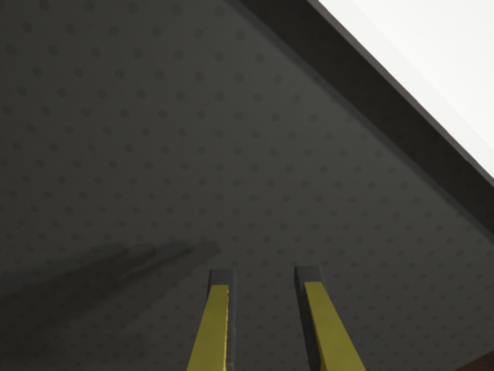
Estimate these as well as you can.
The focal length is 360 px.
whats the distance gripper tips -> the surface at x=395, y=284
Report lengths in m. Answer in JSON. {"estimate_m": 0.111}
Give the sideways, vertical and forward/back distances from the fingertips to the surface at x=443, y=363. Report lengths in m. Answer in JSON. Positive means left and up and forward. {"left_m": -0.126, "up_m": -0.128, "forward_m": 0.052}
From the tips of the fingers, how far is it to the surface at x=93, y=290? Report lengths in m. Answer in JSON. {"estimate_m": 0.119}
